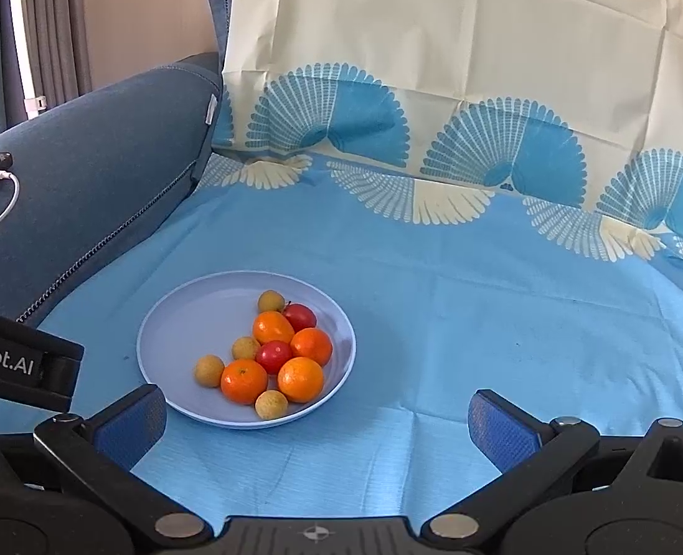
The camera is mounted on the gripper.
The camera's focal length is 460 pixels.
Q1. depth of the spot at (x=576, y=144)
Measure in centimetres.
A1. It's about 65.9 cm away.

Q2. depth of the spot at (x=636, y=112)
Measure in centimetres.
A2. It's about 61.3 cm away.

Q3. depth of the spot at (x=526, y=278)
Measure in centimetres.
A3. It's about 56.0 cm away.

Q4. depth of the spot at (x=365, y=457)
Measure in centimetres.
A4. It's about 34.7 cm away.

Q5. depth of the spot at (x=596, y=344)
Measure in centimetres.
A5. It's about 46.9 cm away.

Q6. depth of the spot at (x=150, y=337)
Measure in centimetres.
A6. It's about 40.4 cm away.

